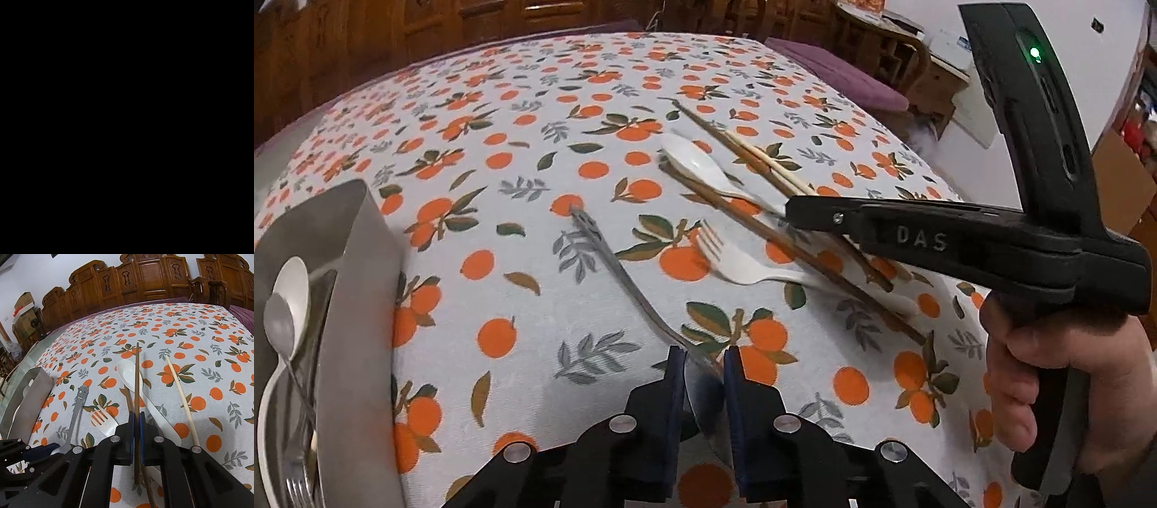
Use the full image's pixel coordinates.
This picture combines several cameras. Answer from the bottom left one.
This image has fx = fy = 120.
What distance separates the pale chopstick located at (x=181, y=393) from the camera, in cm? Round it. Close to 15 centimetres.
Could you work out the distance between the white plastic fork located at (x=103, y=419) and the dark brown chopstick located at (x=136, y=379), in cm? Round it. Roughly 7 centimetres in a straight line.
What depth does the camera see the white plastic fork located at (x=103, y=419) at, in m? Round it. About 0.16 metres.
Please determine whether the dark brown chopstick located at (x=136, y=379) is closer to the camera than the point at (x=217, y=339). Yep
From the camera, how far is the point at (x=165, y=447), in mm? Depth: 67 millimetres.
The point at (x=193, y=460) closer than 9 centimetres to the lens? Yep
